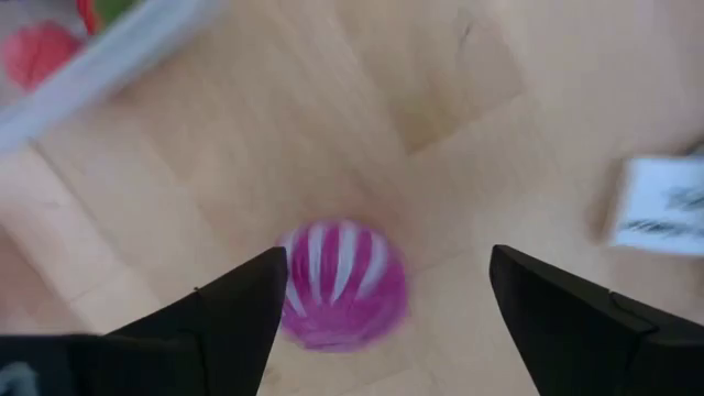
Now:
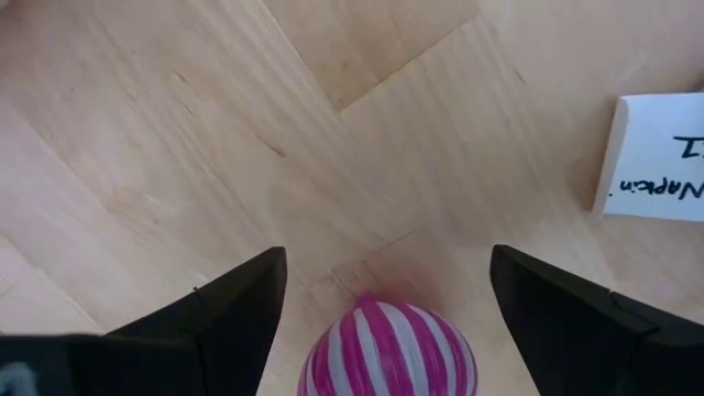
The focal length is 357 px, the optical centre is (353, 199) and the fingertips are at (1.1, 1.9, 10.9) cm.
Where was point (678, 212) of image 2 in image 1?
[671, 246]
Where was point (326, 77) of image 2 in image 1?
[405, 128]
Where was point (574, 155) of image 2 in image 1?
[588, 201]
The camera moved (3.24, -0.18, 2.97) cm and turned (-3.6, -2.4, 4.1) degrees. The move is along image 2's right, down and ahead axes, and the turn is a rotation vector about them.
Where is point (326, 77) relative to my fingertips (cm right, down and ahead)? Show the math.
In image 1: (405, 128)
Lens distortion: small
With the camera's turn undone = (405, 128) rotated by (3.6, 2.4, -4.1) degrees = (415, 100)
Shift in x = 415 - 326 = 89 px
Pixels from centre = 415 - 353 = 62 px
Depth = (focal length · move right - pixels from centre · move ahead) / shift = (357 · 3.24 - 62 · 2.97) / 89 = (1156.68 - 184.14) / 89 = 972.54 / 89 = 10.9 cm
Right of the camera = (x - centre x) · depth / focal length = (326 - 353) · 10.9 / 357 = -0.8 cm
Down from the camera = (y - centre y) · depth / focal length = (77 - 199) · 10.9 / 357 = -3.7 cm
From the fingertips = (right, down, depth) - fingertips = (-0.8, -3.7, 10.9) - (1.1, 1.9, 10.9) = (-1.9, -5.6, 0.0) cm
If I closed now, would that point be between the fingertips? no
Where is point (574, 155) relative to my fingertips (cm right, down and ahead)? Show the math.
In image 1: (588, 201)
Lens distortion: small
With the camera's turn undone = (588, 201) rotated by (3.6, 2.4, -4.1) degrees = (610, 160)
Shift in x = 610 - 574 = 36 px
Pixels from centre = 610 - 353 = 257 px
Depth = (focal length · move right - pixels from centre · move ahead) / shift = (357 · 3.24 - 257 · 2.97) / 36 = (1156.68 - 763.29) / 36 = 393.39 / 36 = 10.9 cm
Right of the camera = (x - centre x) · depth / focal length = (574 - 353) · 10.9 / 357 = 6.7 cm
Down from the camera = (y - centre y) · depth / focal length = (155 - 199) · 10.9 / 357 = -1.3 cm
From the fingertips = (right, down, depth) - fingertips = (6.7, -1.3, 10.9) - (1.1, 1.9, 10.9) = (5.6, -3.2, 0.0) cm
If I closed now, would that point be between the fingertips? no
